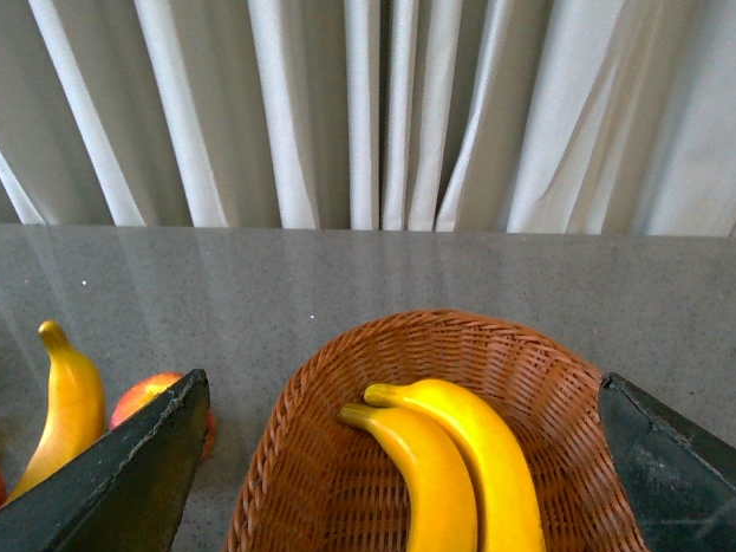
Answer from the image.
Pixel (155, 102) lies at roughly 613 millimeters from the camera.
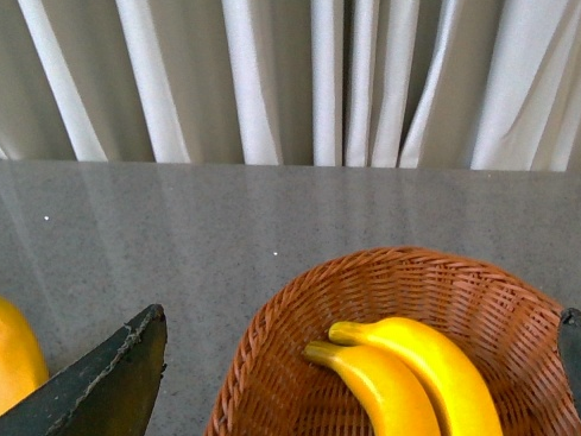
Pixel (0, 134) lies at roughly 709 millimeters from the camera.
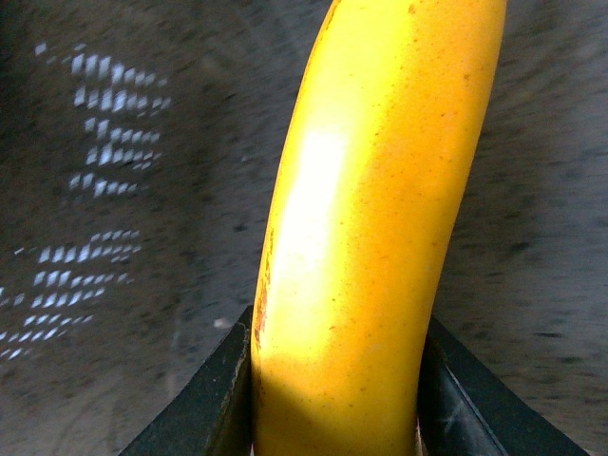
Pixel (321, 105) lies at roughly 66 millimeters from the camera.
